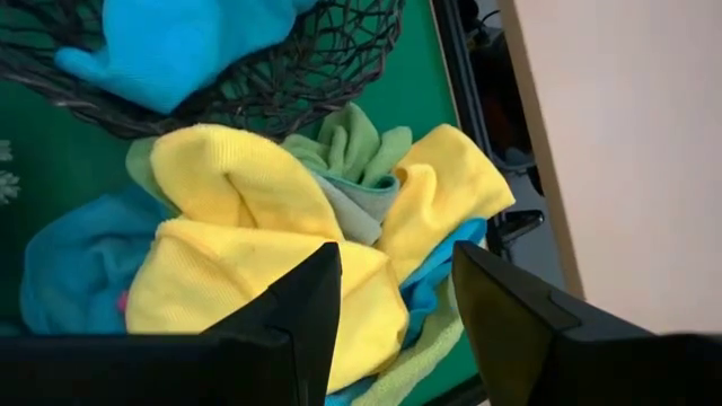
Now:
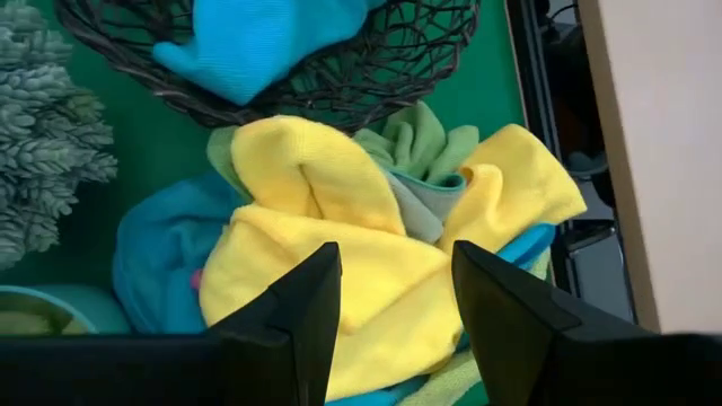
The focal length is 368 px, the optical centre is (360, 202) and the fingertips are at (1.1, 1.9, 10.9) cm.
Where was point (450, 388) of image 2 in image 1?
[397, 386]
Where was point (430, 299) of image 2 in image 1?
[372, 299]
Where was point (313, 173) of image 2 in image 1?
[241, 181]
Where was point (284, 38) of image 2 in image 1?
[209, 44]
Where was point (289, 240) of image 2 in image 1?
[220, 252]
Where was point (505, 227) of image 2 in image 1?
[441, 223]
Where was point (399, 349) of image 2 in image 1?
[346, 350]
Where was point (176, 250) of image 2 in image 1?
[99, 271]
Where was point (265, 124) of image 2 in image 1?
[186, 134]
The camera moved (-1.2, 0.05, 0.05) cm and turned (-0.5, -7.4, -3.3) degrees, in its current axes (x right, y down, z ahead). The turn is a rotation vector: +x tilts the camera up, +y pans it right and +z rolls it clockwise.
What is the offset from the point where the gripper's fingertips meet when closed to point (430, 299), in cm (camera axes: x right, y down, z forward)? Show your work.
In image 1: (372, 299)
Lens distortion: small
Without the rotation = (372, 299) rotated by (0.5, 7.4, 3.3) degrees = (414, 299)
Parallax in x = 414 - 430 = -16 px
Pixels from centre = 414 - 360 = 54 px
Depth = (focal length * move right - pixels from centre * move ahead) / parallax = (368 * (-1.2) - 54 * 0.05) / (-16) = (-441.6 - 2.7) / (-16) = -444.3 / (-16) = 27.8 cm
Right of the camera = (x - centre x) * depth / focal length = (430 - 360) * 27.8 / 368 = 5.3 cm
Down from the camera = (y - centre y) * depth / focal length = (299 - 202) * 27.8 / 368 = 7.3 cm
From the fingertips = (right, down, depth) - fingertips = (5.3, 7.3, 27.8) - (1.1, 1.9, 10.9) = (4.2, 5.4, 16.9) cm
Between the fingers? no
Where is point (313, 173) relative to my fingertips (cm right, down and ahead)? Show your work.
In image 1: (241, 181)
Lens distortion: small
Without the rotation = (241, 181) rotated by (0.5, 7.4, 3.3) degrees = (293, 173)
Parallax in x = 293 - 313 = -20 px
Pixels from centre = 293 - 360 = -67 px
Depth = (focal length * move right - pixels from centre * move ahead) / parallax = (368 * (-1.2) - (-67) * 0.05) / (-20) = (-441.6 - (-3.35)) / (-20) = -438.25 / (-20) = 21.9 cm
Right of the camera = (x - centre x) * depth / focal length = (313 - 360) * 21.9 / 368 = -2.8 cm
Down from the camera = (y - centre y) * depth / focal length = (173 - 202) * 21.9 / 368 = -1.7 cm
From the fingertips = (right, down, depth) - fingertips = (-2.8, -1.7, 21.9) - (1.1, 1.9, 10.9) = (-3.9, -3.6, 11.0) cm
Between the fingers? no
